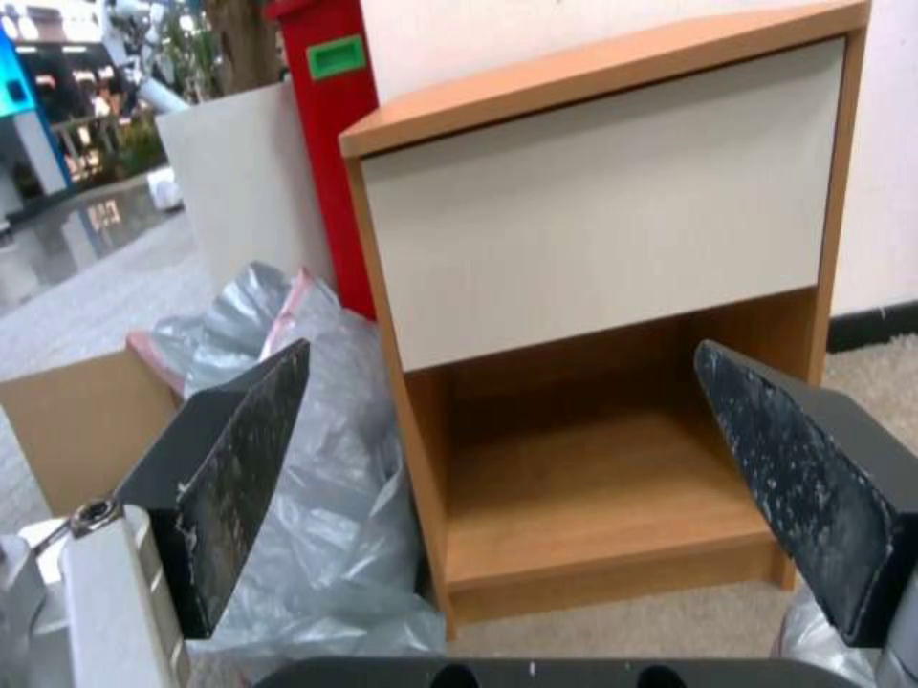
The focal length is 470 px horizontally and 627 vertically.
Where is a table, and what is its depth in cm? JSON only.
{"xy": [497, 383], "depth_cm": 77.5}
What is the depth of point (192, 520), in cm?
7.2
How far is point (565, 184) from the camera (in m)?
0.365
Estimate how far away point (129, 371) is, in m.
0.797
